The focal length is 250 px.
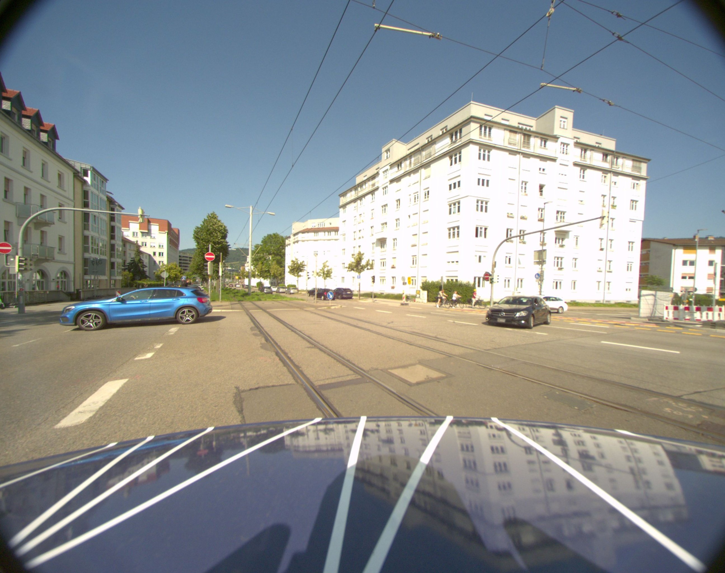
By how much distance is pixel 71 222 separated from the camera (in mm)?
28642

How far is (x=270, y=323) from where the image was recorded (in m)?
11.2

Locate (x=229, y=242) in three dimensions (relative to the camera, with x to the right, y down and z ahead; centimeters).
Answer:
(-1616, -566, 3069)

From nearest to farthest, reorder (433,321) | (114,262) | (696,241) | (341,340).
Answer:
1. (341,340)
2. (433,321)
3. (114,262)
4. (696,241)

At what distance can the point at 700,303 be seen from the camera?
4907 centimetres

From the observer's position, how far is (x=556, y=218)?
3079 cm

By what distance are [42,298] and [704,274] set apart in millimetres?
103763

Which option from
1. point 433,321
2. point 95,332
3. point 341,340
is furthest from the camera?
point 433,321

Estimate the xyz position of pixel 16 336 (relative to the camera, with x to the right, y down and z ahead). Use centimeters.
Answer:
(-1174, 158, 861)

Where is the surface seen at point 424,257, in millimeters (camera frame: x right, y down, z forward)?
(7787, -4070, 32862)

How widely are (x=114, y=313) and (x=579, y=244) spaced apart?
43.5m

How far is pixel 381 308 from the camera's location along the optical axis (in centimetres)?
2117

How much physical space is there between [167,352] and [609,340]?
46.7ft

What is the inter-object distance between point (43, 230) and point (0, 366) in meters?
30.4

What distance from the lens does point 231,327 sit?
9.60 meters

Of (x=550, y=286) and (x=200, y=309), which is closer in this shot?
(x=200, y=309)

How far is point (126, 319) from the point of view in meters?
9.12

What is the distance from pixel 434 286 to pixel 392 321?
1678cm

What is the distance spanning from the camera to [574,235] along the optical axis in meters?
31.7

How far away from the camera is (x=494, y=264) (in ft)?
75.1

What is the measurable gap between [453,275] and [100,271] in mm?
35370

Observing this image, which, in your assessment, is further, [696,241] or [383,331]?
[696,241]
